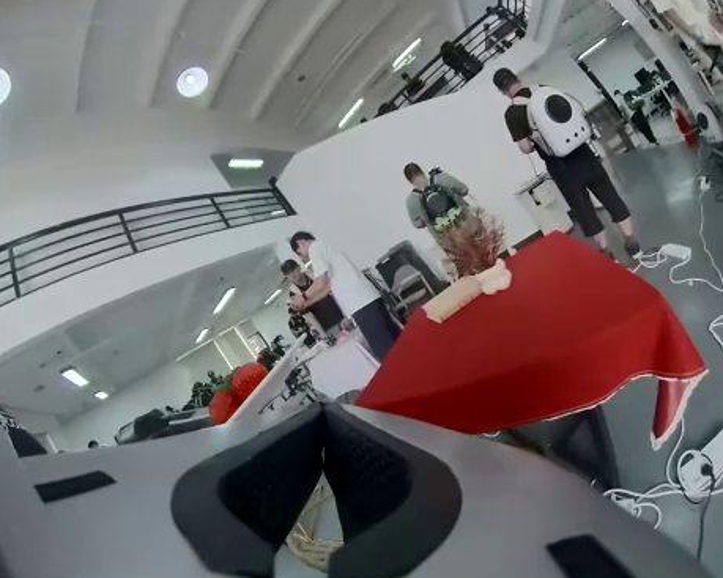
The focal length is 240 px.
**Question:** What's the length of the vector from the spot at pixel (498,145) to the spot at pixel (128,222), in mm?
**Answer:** 5074

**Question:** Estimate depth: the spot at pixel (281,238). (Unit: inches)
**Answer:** 151.7

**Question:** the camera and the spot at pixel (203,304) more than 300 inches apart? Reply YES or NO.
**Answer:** NO

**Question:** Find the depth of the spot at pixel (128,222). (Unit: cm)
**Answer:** 221.6

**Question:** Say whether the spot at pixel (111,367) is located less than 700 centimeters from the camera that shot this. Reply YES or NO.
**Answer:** YES

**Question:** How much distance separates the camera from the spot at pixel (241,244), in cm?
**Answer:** 327.3

